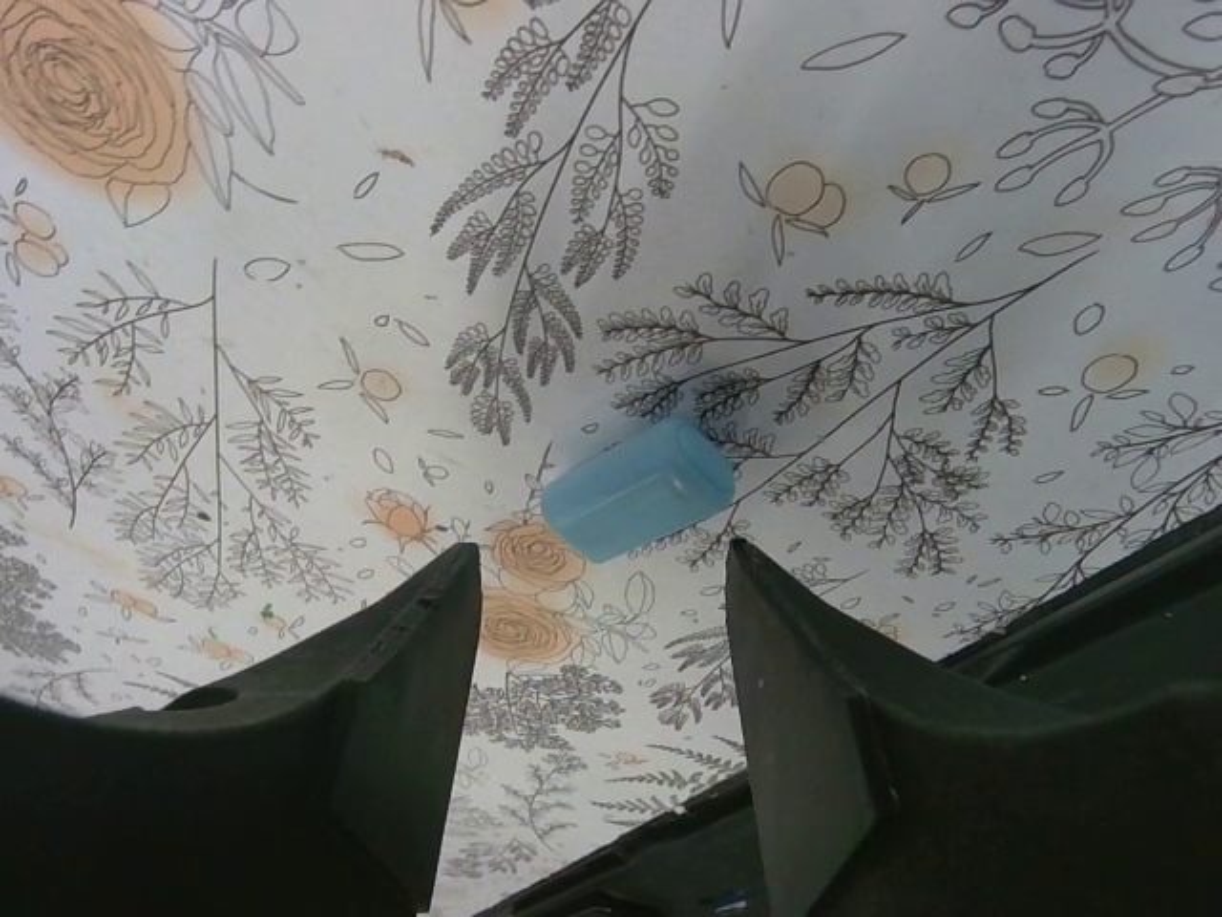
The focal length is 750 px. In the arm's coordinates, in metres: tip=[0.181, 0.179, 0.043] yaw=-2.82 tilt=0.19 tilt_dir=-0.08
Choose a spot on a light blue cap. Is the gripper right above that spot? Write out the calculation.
Light blue cap: at (659, 482)
Spot straight below the gripper: (617, 510)
Offset right in the image ≈ 0.009 m
Offset up in the image ≈ 0.011 m
Image right, in the arm's axes = (cos(yaw), sin(yaw)) = (cos(-2.82), sin(-2.82)) = (-0.949, -0.316)
Image up, in the arm's axes = (-sin(yaw), cos(yaw)) = (0.316, -0.949)
Move = offset right × image right + offset up × image up = 0.009 × (-0.949, -0.316) + 0.011 × (0.316, -0.949) = (-0.005, -0.013) m
Target = tip + move = (0.181, 0.179) + (-0.005, -0.013) = (0.176, 0.166) m
Length of the move = √((-0.005)² + (-0.013)²) = 0.014 m
Lined up (within 0.02 m)? 0.014 < 0.02, so yes
